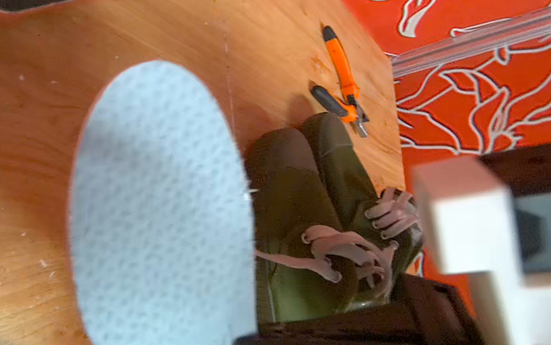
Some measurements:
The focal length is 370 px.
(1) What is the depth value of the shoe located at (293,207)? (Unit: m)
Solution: 0.327 m
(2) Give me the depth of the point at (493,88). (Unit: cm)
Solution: 85.6 cm
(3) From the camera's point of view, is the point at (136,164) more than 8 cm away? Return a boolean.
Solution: True
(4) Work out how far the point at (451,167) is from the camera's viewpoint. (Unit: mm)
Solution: 162 mm
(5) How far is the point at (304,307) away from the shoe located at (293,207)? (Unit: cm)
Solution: 7.5 cm
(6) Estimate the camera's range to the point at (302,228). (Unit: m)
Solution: 0.322 m
